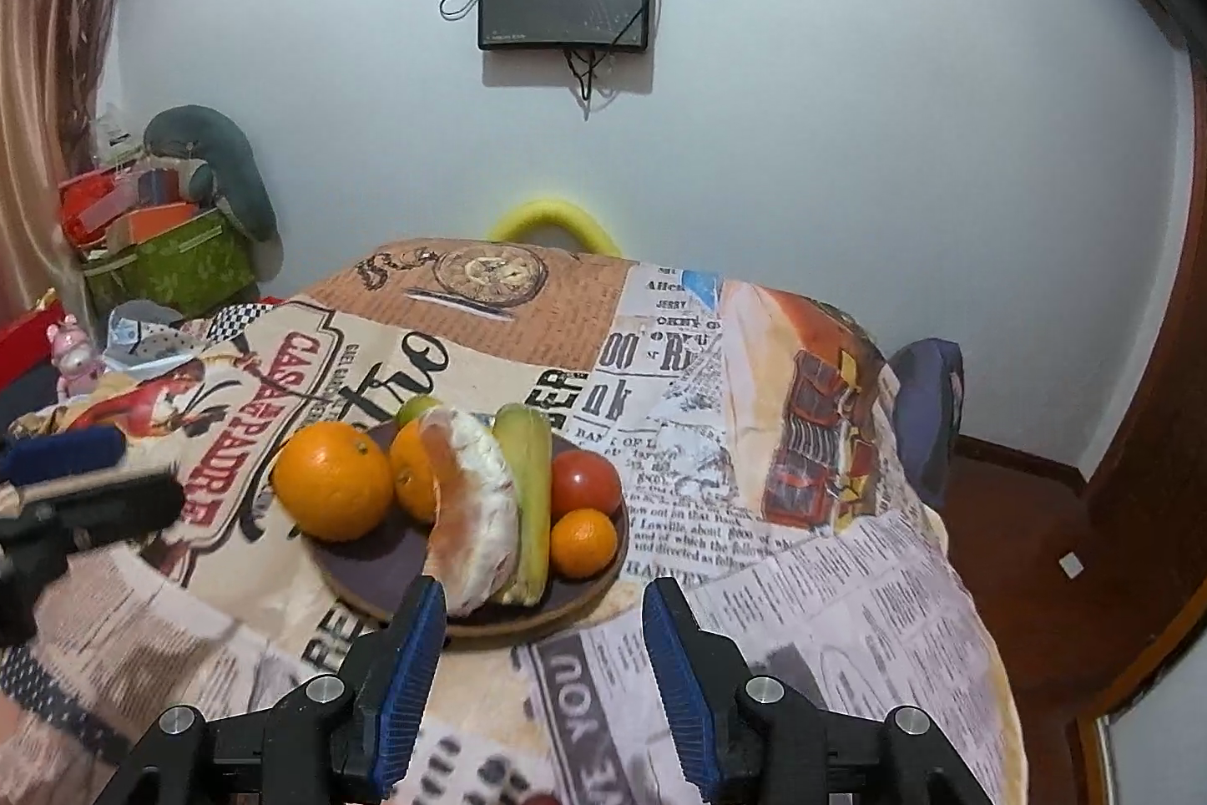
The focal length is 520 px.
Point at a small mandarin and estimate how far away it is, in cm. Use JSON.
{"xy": [583, 544], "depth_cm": 25.9}
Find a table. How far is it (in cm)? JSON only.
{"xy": [848, 582], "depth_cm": 26.8}
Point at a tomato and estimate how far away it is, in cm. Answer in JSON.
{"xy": [585, 483], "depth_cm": 28.3}
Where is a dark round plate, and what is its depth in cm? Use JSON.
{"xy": [381, 574], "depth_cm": 26.4}
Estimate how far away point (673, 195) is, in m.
1.11
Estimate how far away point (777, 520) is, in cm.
31.6
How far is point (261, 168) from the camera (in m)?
1.23
